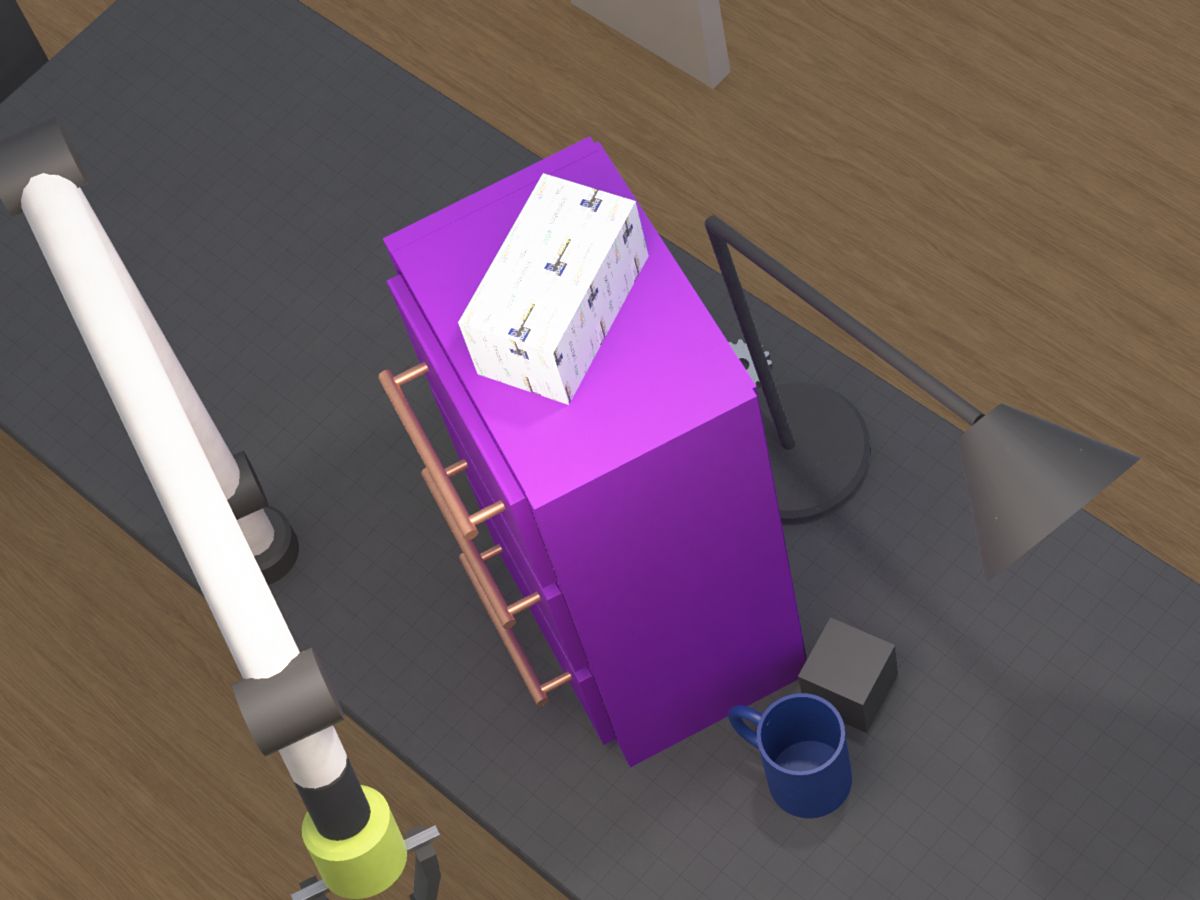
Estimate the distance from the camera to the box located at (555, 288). 160 cm.
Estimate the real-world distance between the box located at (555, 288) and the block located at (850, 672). 50 cm.
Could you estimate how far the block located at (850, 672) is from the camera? 193 cm.
